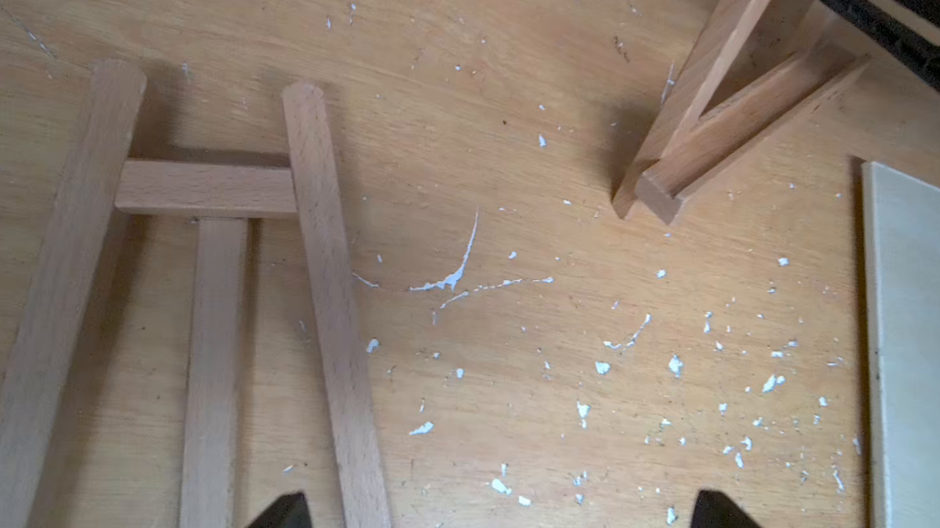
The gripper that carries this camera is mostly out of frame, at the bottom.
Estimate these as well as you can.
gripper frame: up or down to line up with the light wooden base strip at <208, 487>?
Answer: down
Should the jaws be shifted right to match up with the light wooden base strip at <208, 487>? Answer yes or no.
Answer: no
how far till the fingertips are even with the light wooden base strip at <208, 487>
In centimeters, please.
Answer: 5.8 cm
